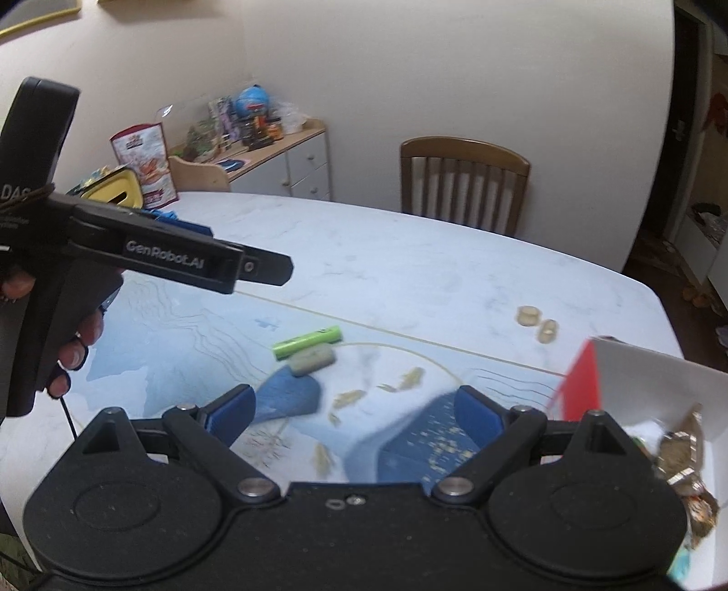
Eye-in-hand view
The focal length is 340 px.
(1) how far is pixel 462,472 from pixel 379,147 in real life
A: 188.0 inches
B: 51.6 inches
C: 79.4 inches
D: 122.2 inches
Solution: B
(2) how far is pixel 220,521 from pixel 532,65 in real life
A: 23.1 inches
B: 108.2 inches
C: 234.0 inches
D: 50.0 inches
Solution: D
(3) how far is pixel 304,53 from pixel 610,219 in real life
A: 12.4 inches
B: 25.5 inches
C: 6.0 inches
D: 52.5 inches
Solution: D
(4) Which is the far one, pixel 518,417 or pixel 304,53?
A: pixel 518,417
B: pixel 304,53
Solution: B
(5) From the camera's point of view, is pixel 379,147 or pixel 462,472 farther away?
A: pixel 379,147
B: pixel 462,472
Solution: A
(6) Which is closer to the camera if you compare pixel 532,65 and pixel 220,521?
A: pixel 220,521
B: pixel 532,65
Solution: A
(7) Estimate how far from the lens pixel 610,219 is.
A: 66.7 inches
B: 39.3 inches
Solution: B
